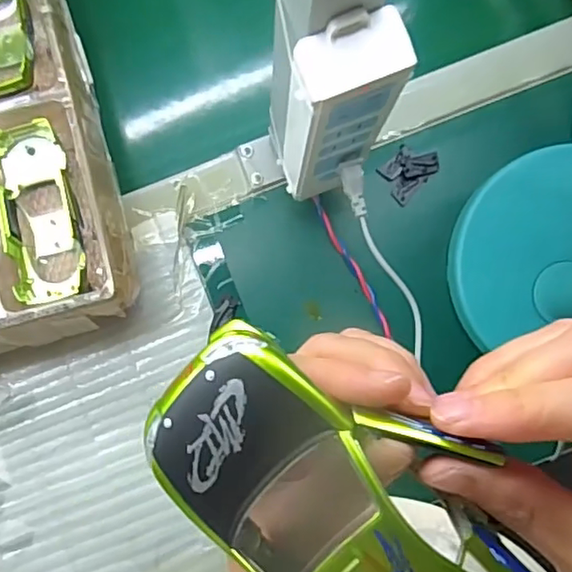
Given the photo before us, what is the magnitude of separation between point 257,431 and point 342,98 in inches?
7.75

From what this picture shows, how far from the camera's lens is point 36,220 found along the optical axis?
0.45m

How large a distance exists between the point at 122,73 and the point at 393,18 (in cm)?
59.4

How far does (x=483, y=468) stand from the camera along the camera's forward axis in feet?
0.48

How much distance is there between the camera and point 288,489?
179 millimetres

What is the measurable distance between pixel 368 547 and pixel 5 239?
0.37m

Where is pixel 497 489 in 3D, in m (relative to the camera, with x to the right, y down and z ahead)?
(0.052, 0.051, 0.147)

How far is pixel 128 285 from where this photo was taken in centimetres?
42.6

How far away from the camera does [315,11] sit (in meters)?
0.28

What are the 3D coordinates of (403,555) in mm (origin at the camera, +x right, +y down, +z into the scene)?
(27, 64, 136)

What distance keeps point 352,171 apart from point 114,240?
17.6 centimetres

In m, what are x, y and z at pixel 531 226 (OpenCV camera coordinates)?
(0.199, -0.047, 0.504)

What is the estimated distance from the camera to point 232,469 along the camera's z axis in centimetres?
15.2

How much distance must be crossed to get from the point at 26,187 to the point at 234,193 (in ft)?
0.56

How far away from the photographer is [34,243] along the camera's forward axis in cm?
44.5

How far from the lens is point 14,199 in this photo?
17.26 inches

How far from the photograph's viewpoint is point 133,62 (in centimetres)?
80.3
